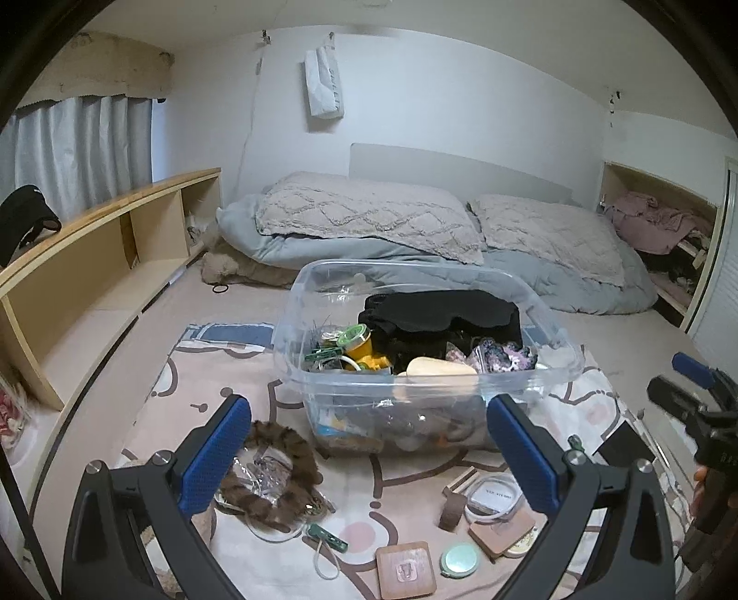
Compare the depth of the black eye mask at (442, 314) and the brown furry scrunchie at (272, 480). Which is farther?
the black eye mask

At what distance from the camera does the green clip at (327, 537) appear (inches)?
10.1in

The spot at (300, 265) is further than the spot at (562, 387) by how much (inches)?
9.8in

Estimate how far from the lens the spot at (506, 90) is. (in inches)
33.4in

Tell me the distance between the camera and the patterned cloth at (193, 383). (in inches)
17.3in

